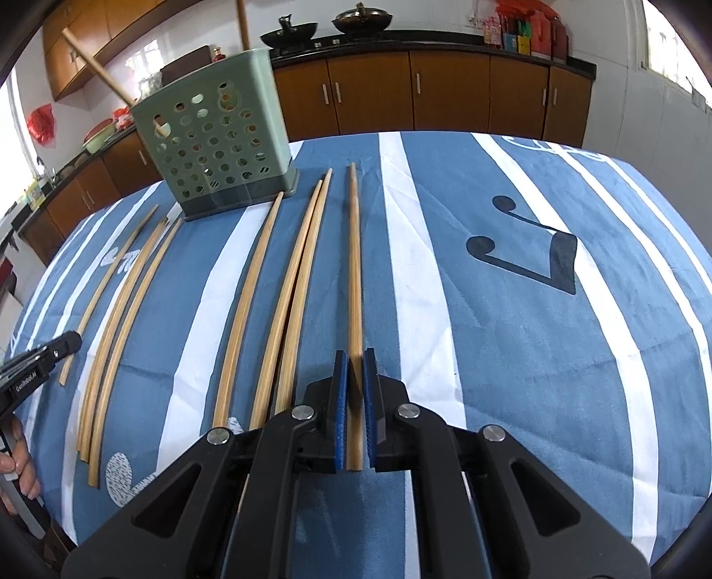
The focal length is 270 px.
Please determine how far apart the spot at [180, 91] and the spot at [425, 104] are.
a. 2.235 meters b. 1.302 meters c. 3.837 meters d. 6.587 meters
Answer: b
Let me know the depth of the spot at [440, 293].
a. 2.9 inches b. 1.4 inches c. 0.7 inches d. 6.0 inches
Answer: d
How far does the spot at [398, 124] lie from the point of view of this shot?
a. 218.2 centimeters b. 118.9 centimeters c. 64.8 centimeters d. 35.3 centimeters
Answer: b
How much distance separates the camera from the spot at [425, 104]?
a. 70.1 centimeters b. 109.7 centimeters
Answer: b
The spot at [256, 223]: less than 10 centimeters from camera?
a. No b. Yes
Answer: a
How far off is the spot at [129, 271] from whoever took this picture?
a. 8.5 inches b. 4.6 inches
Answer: a
